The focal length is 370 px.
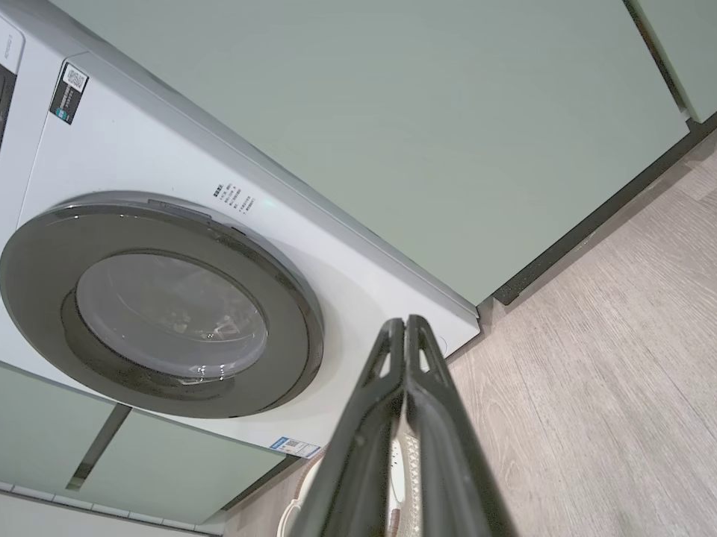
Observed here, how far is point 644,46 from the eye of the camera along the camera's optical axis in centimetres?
39.7

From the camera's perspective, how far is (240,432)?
0.864 meters

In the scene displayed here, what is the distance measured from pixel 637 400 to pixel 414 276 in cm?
36.0

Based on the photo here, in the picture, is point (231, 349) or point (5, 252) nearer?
point (5, 252)

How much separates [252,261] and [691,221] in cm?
64.6

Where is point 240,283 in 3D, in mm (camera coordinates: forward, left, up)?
(573, 177, -24)

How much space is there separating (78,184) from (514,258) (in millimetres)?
630

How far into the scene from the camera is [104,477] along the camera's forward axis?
0.977 meters

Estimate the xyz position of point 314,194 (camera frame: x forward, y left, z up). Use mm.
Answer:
(520, 61, 103)

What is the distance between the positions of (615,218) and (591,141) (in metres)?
0.199

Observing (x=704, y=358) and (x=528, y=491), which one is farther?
(x=528, y=491)

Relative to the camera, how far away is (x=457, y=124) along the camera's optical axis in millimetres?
455

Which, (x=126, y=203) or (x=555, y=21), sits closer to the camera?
(x=555, y=21)

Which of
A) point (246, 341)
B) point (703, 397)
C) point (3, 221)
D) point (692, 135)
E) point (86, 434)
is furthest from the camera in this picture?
point (86, 434)

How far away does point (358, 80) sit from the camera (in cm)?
42.6

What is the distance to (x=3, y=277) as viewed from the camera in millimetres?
541

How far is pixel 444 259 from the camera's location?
1.900 ft

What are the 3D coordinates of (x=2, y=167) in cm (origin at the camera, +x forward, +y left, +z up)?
(48.4, 44.4, 12.7)

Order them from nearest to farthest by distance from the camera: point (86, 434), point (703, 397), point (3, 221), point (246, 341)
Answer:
point (703, 397), point (3, 221), point (246, 341), point (86, 434)

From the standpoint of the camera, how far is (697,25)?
1.247 ft

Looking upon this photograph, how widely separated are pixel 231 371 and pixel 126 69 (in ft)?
1.727

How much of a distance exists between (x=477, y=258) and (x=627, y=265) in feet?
0.775

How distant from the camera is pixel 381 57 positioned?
1.351 ft
